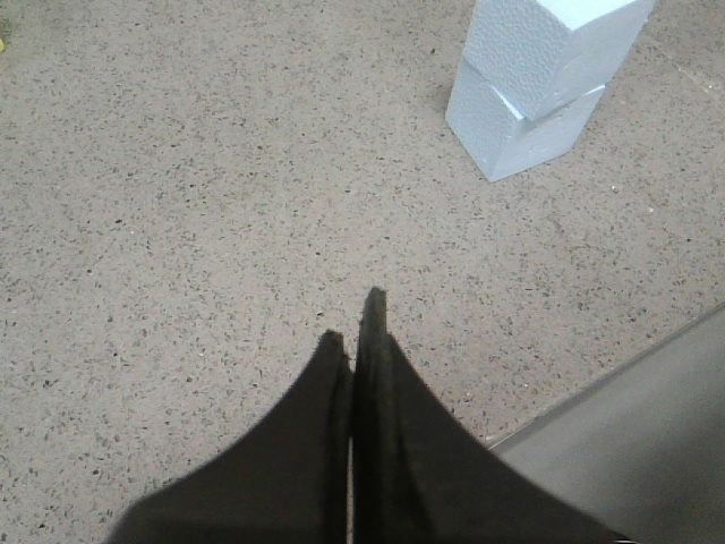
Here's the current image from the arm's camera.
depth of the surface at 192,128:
35.8cm
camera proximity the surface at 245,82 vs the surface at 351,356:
The surface at 351,356
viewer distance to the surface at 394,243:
32.3cm
